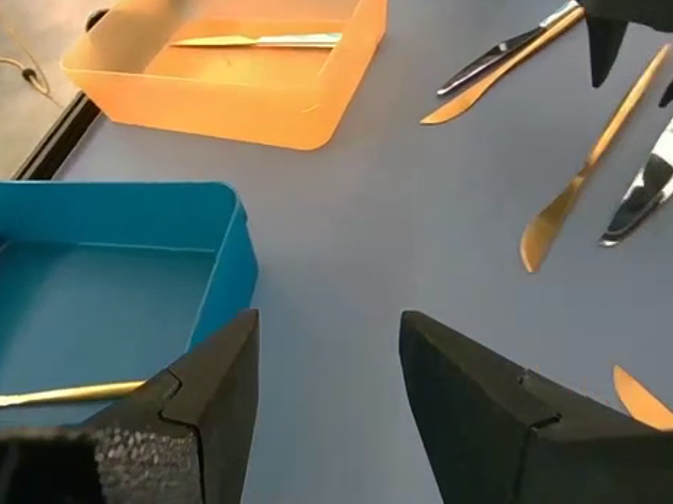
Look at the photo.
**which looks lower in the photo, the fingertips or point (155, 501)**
point (155, 501)

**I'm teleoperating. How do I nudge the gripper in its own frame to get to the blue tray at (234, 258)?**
4.2 cm to the left; 4.3 cm down; 15.5 cm forward

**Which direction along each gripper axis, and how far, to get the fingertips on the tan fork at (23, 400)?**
18.3 cm to the left; 14.2 cm down; 15.4 cm forward

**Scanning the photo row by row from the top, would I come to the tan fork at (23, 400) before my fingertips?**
no

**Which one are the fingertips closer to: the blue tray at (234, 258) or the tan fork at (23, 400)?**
the blue tray

